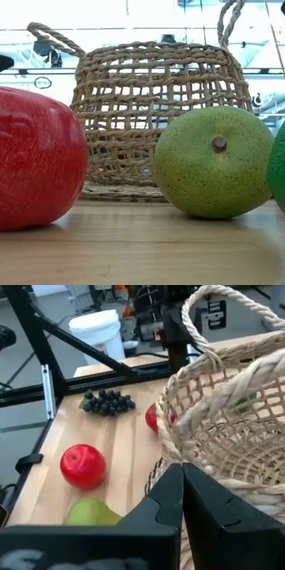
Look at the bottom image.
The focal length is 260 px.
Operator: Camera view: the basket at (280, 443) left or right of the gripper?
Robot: Right.
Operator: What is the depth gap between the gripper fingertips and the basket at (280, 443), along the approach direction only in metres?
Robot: 0.328 m.
